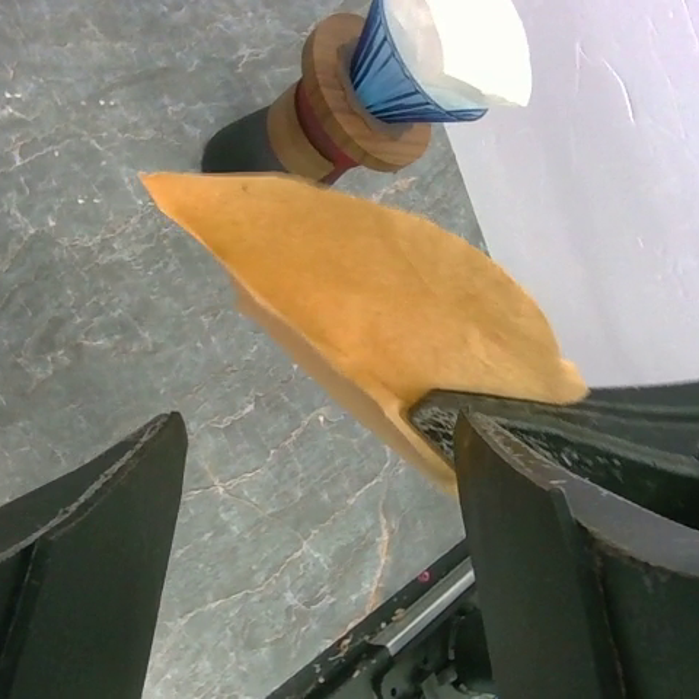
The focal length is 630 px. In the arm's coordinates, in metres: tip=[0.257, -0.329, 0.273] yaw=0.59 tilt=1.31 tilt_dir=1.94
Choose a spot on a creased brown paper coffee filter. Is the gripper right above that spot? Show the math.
Creased brown paper coffee filter: at (392, 309)
Spot straight below the gripper: (20, 515)
Offset right in the picture ≈ 0.026 m
Offset up in the picture ≈ 0.038 m
Picture right, in the arm's axes = (cos(yaw), sin(yaw)) = (cos(0.59), sin(0.59)) = (0.831, 0.556)
Picture up, in the arm's axes = (-sin(yaw), cos(yaw)) = (-0.556, 0.831)
Move = offset right × picture right + offset up × picture up = 0.026 × (0.831, 0.556) + 0.038 × (-0.556, 0.831) = (0.000, 0.046) m
Target = tip + move = (0.257, -0.329) + (0.000, 0.046) = (0.257, -0.283) m
Length of the move = √(0.000² + 0.046²) = 0.046 m
Lined up (within 0.02 m)? 0.046 ≥ 0.02, so no
